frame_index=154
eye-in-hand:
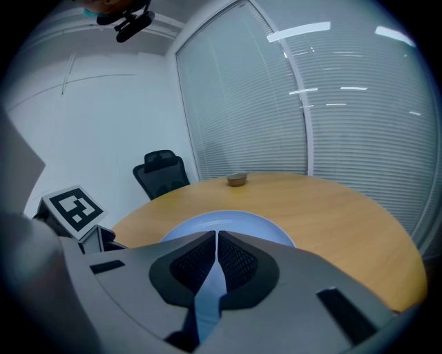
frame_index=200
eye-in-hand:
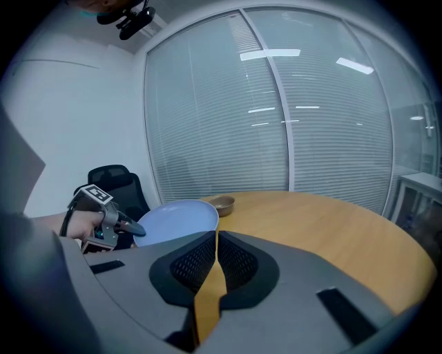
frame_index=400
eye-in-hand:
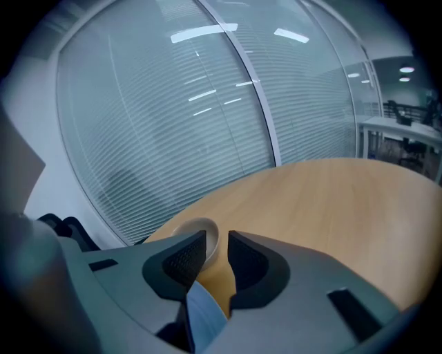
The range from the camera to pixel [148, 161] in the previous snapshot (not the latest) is 832 millimetres.
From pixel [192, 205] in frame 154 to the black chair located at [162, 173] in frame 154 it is 700 millimetres.
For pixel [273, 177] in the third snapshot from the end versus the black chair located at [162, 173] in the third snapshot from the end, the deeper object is the black chair located at [162, 173] in the third snapshot from the end.
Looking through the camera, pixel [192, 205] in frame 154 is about 400 millimetres away.
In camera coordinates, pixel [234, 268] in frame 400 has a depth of 85 millimetres.
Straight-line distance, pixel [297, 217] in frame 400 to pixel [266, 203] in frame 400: 83 millimetres.
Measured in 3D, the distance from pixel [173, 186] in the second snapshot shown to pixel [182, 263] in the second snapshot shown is 865 millimetres.
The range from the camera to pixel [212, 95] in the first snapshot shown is 760 millimetres.
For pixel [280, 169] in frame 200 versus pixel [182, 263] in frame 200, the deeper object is pixel [280, 169] in frame 200.
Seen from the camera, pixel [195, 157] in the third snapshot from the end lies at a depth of 1175 millimetres.
